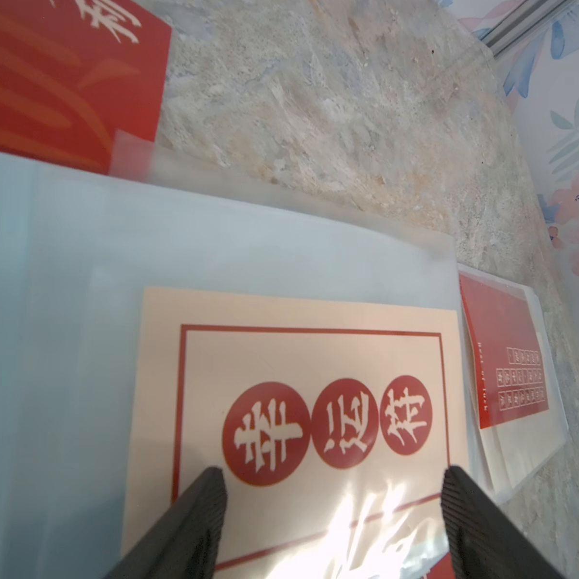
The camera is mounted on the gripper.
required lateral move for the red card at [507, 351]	right
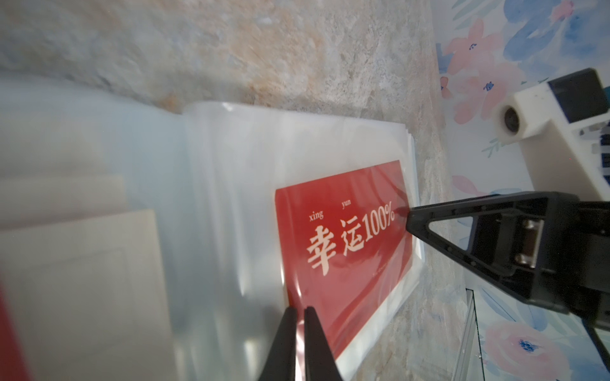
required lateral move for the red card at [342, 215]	right
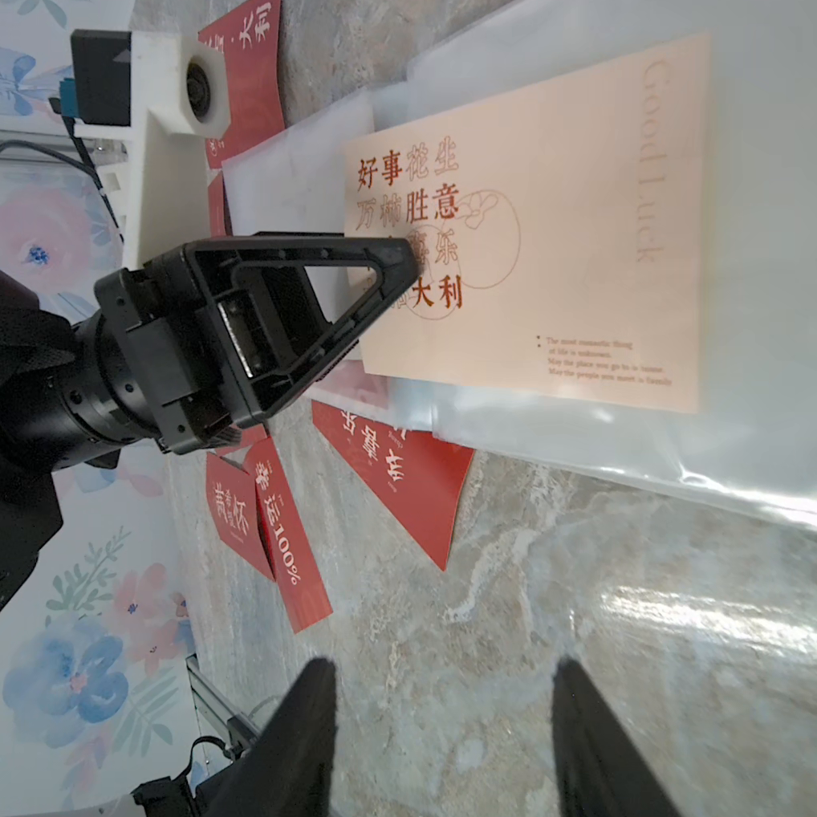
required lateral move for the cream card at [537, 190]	right
